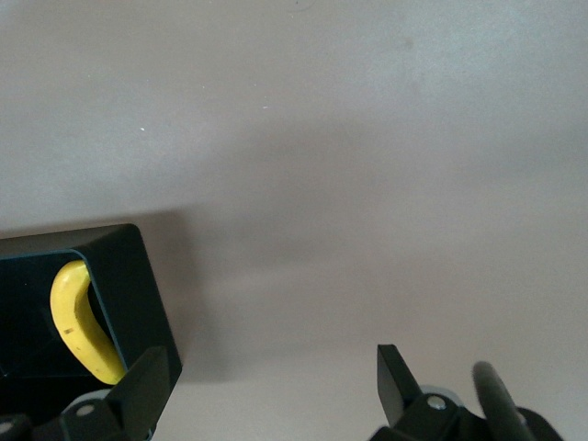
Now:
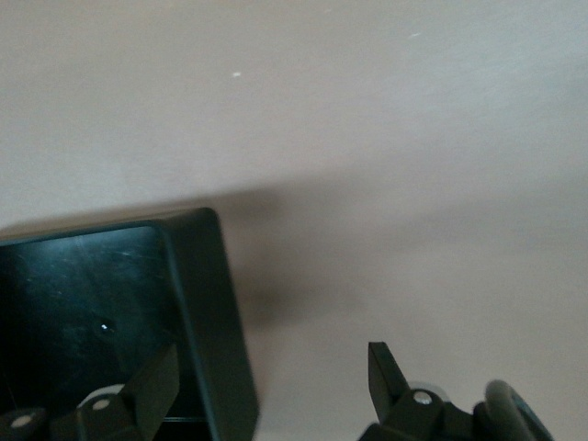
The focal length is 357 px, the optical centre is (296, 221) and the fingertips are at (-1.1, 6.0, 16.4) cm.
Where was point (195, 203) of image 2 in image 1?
[121, 220]
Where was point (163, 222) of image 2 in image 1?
[84, 247]
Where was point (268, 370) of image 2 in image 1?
[188, 319]
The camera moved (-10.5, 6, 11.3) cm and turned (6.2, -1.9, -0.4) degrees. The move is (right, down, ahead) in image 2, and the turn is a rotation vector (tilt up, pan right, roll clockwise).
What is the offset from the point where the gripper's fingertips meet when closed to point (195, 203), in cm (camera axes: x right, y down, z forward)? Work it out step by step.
In image 1: (121, 220)
Lens distortion: small
Corrected for the turn = (121, 220) rotated by (-6.2, 1.9, 0.4) degrees = (134, 257)
Shift in x = 134 - 195 = -61 px
Pixels from centre = 134 - 296 = -162 px
Depth = (focal length × move right - pixels from centre × move ahead) / shift = (357 × (-10.5) - (-162) × 11.3) / (-61) = (-3748.5 - (-1830.6)) / (-61) = -1917.9 / (-61) = 31.4 cm
Right of the camera = (x - centre x) × depth / focal length = (195 - 296) × 31.4 / 357 = -8.9 cm
Down from the camera = (y - centre y) × depth / focal length = (203 - 221) × 31.4 / 357 = -1.6 cm
Offset = (right, down, depth) - fingertips = (-8.9, -1.6, 31.4) - (-1.1, 6.0, 16.4) = (-7.8, -7.6, 15.0) cm
Between the fingers? no
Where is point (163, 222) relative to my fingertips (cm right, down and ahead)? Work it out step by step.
In image 1: (84, 247)
Lens distortion: small
Corrected for the turn = (84, 247) rotated by (-6.2, 1.9, 0.4) degrees = (97, 284)
Shift in x = 97 - 163 = -66 px
Pixels from centre = 97 - 296 = -199 px
Depth = (focal length × move right - pixels from centre × move ahead) / shift = (357 × (-10.5) - (-199) × 11.3) / (-66) = (-3748.5 - (-2248.7)) / (-66) = -1499.8 / (-66) = 22.7 cm
Right of the camera = (x - centre x) × depth / focal length = (163 - 296) × 22.7 / 357 = -8.5 cm
Down from the camera = (y - centre y) × depth / focal length = (222 - 221) × 22.7 / 357 = 0.1 cm
Offset = (right, down, depth) - fingertips = (-8.5, 0.1, 22.7) - (-1.1, 6.0, 16.4) = (-7.4, -5.9, 6.3) cm
Between the fingers? no
